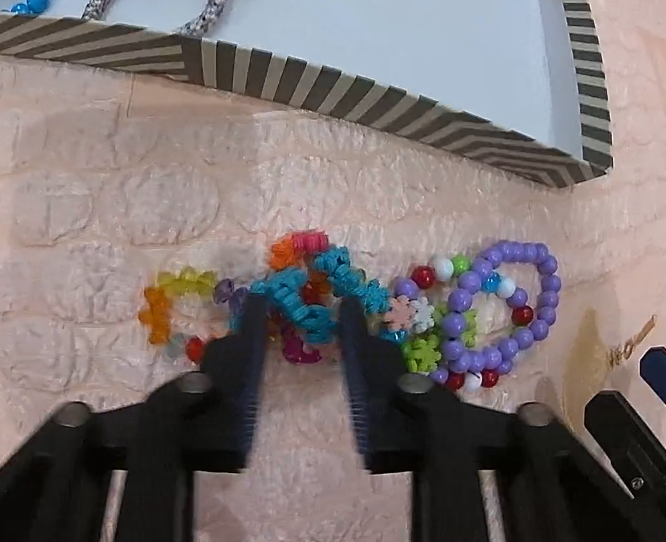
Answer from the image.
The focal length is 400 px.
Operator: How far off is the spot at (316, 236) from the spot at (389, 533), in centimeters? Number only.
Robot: 13.6
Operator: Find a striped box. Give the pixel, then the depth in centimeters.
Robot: (306, 86), 12.4 centimeters
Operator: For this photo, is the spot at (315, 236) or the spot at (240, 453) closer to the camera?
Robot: spot at (240, 453)
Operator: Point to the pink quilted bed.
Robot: (12, 210)
